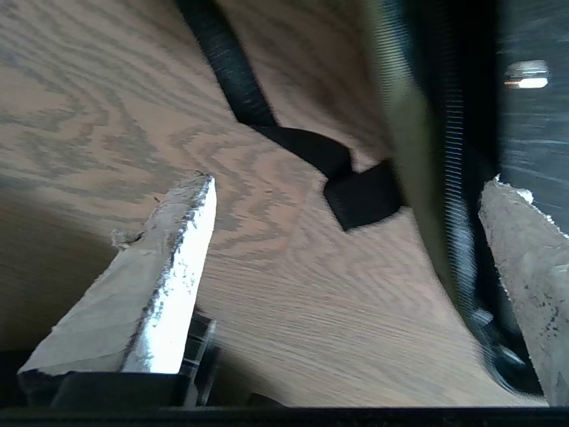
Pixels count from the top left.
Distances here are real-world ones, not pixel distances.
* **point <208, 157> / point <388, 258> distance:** 18 cm
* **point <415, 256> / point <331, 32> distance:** 20 cm
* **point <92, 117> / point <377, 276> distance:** 27 cm
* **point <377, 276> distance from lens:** 35 cm
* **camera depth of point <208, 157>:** 31 cm
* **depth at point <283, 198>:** 32 cm
